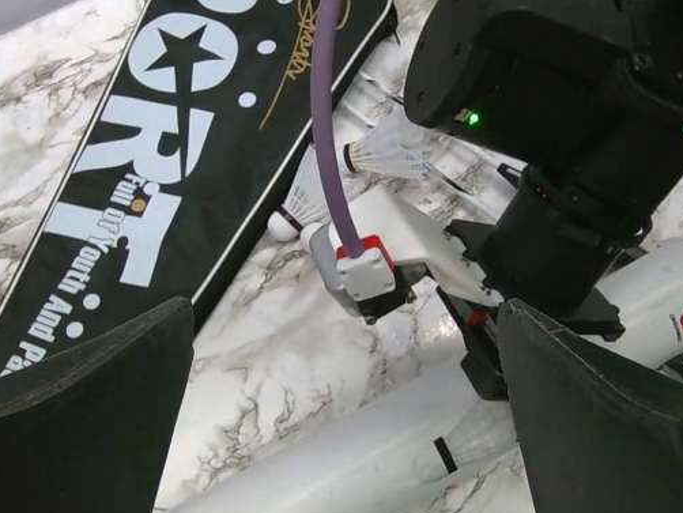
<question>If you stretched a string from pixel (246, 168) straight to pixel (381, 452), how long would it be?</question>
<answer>10 inches</answer>
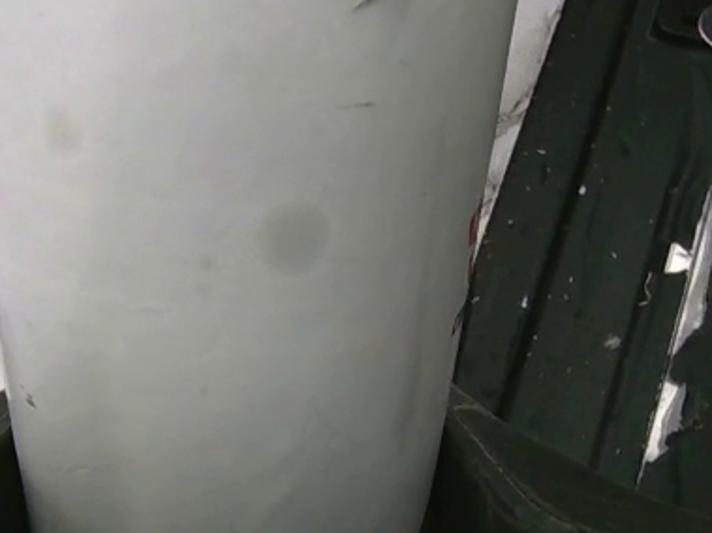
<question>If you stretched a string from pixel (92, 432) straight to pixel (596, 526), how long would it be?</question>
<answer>2 inches</answer>
